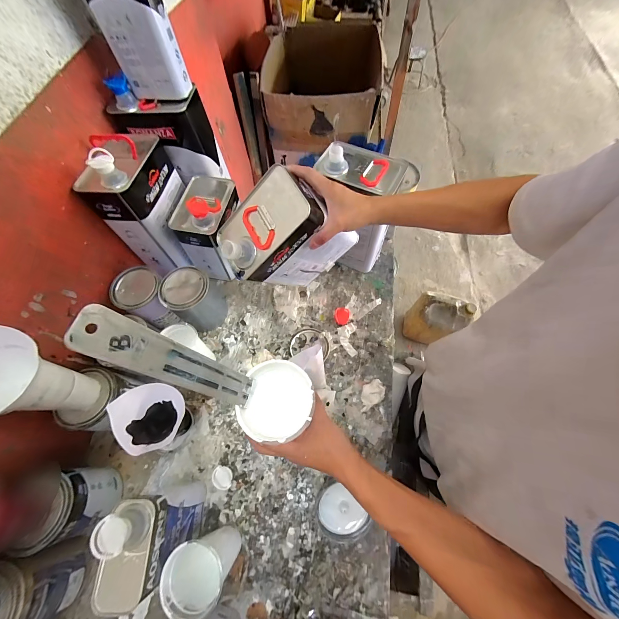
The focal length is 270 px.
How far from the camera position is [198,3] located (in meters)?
0.58

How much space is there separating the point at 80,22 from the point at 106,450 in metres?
0.80

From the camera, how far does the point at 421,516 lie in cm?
30.0

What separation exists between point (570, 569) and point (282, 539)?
17.08 inches

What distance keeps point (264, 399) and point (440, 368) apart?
11.19 inches

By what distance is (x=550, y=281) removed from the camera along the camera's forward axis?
0.28 meters

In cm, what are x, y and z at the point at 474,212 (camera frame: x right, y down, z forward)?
(24.1, -14.2, 39.8)

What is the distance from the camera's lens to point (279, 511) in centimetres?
50.5

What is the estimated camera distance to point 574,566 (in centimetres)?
19.4

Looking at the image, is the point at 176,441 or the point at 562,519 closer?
the point at 562,519

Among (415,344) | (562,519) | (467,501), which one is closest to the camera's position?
(562,519)

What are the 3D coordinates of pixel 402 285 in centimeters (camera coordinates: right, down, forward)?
(52.6, -13.7, 154.9)

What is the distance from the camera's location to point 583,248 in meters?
0.25

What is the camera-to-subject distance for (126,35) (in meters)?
0.45

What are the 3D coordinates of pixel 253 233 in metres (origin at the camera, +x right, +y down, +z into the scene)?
(-0.088, -0.119, 0.426)

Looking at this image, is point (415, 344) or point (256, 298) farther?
point (415, 344)

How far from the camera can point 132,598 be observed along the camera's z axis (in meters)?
0.33

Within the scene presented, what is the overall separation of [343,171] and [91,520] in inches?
30.41

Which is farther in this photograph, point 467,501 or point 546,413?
point 467,501

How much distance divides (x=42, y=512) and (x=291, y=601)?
16.13 inches

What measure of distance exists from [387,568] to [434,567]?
270mm

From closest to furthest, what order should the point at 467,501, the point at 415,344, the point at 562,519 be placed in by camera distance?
the point at 562,519 < the point at 467,501 < the point at 415,344

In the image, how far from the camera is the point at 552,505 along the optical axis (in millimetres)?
218
